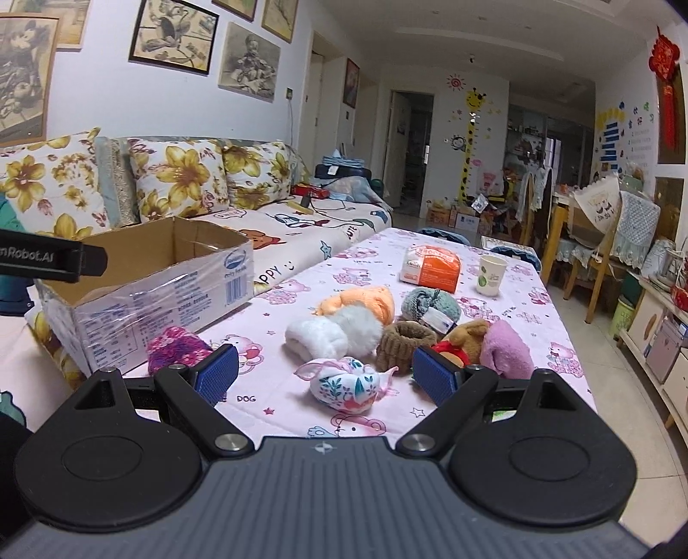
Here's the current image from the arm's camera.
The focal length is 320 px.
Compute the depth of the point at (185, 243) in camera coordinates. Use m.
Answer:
About 0.50 metres.
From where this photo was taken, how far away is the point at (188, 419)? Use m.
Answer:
About 0.07 metres.
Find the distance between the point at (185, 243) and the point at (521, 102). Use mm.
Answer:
About 4529 millimetres.
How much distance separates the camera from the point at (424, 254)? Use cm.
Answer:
About 61 centimetres.
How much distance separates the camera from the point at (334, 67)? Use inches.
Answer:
About 107 inches.
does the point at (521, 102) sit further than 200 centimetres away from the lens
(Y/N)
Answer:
Y.
